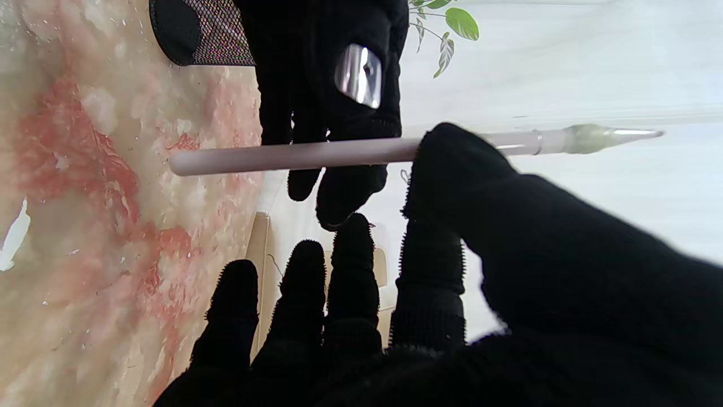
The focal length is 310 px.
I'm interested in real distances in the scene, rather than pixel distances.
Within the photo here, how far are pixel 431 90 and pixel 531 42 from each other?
32.8 cm

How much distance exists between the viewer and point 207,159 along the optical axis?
118 mm

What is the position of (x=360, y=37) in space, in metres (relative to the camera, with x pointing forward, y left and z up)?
(0.111, -0.003, 0.060)

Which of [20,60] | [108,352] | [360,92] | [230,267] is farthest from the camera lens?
[108,352]

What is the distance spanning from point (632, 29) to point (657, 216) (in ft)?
1.878

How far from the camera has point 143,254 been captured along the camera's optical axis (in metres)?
0.305

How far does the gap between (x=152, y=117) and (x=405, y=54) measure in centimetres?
66.2

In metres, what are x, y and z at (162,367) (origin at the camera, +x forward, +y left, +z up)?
(0.348, 0.214, -0.188)

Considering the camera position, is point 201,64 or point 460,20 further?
point 460,20

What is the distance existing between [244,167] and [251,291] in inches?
2.54

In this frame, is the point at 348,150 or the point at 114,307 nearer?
the point at 348,150

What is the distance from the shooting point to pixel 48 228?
0.212 m

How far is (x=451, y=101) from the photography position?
0.734 meters

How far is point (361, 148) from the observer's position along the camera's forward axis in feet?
0.395

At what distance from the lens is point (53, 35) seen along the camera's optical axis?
0.203 m

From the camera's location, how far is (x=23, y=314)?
199 millimetres

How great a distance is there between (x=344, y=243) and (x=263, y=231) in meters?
0.442

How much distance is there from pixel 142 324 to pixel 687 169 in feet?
3.202

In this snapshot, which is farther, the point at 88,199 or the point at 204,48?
the point at 204,48

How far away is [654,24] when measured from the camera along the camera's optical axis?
32.14 inches

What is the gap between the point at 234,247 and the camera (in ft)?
1.673

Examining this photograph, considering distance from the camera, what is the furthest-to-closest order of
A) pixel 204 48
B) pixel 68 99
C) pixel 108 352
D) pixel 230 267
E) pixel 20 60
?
1. pixel 204 48
2. pixel 108 352
3. pixel 68 99
4. pixel 20 60
5. pixel 230 267

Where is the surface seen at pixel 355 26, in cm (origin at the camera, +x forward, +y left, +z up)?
(11.0, -0.2, 6.3)
